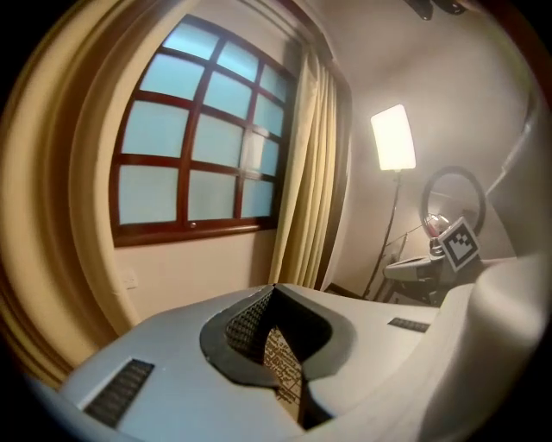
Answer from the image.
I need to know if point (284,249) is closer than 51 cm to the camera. No
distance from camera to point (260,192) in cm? About 76.7 cm
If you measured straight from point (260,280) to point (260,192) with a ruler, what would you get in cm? About 64.4 cm
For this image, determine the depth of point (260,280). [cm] About 92.7 cm
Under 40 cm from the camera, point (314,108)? No
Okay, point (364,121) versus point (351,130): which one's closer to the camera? Point (351,130)
